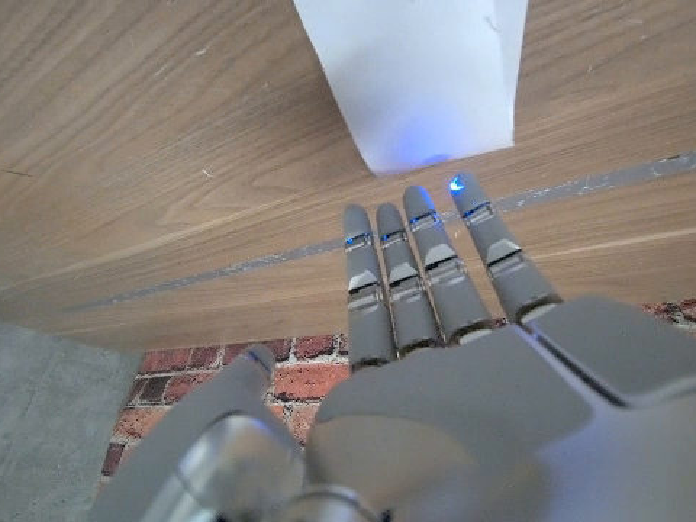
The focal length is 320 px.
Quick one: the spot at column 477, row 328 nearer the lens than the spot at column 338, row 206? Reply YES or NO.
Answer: YES
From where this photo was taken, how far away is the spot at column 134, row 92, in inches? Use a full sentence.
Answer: From where the picture was taken, the spot at column 134, row 92 is about 8.0 inches away.
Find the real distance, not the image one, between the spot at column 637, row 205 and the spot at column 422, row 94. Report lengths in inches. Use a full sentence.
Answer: The spot at column 422, row 94 lies at a distance from the spot at column 637, row 205 of about 8.0 inches.
